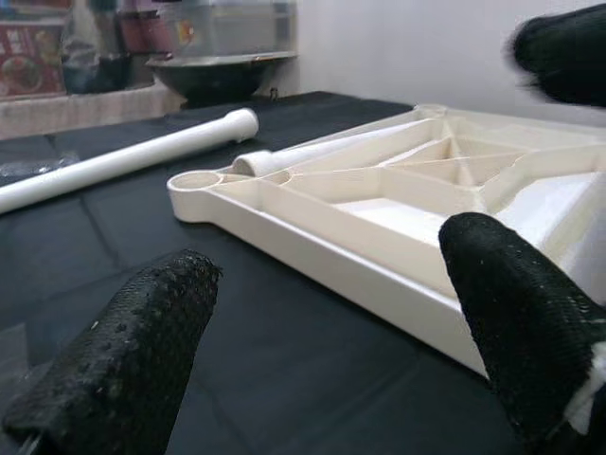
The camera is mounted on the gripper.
The spot at pixel x=285, y=373 is at a depth of 21.8 cm.
In camera coordinates, the spot at pixel x=253, y=97 has a depth of 107.7 cm.
For the spot at pixel x=134, y=202 versus the spot at pixel x=21, y=106, the deeper object is the spot at pixel x=21, y=106.
The camera is separated from the spot at pixel x=108, y=205 by 42.3 cm.
From the lens, the spot at pixel x=416, y=134 is about 57.9 cm away.
